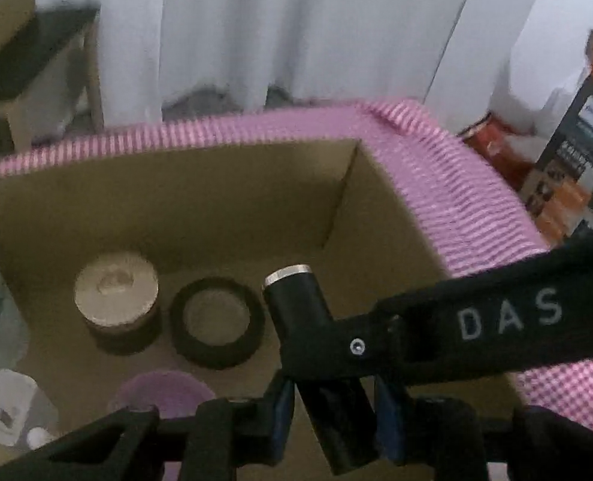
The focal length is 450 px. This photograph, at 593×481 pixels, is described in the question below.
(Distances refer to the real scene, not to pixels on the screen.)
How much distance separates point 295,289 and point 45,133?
49.03 inches

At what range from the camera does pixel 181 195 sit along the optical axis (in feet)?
0.98

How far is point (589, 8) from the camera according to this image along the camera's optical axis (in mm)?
1073

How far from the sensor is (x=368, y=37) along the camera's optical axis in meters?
1.31

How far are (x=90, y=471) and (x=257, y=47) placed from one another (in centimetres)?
132.7

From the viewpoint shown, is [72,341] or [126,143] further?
[126,143]

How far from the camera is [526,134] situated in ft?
4.66

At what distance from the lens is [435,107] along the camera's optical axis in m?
1.55

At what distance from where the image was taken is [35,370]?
0.26m

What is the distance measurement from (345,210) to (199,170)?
0.371ft

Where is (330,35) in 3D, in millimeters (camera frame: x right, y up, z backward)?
(94, 631, -1269)

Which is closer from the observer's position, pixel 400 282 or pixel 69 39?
pixel 400 282

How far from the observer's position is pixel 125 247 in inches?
12.30

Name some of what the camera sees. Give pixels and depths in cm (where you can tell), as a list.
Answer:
- pink checked cloth (462, 201): 45.8 cm
- tan lid (118, 291): 26.7 cm
- black ring (217, 321)
- open cardboard box (211, 201): 31.1 cm
- black cylinder (297, 303): 16.1 cm

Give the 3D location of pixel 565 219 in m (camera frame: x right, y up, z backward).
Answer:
(0.699, 0.067, -1.019)

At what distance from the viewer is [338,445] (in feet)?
0.42

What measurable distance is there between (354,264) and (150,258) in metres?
0.15

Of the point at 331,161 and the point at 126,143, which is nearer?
the point at 331,161
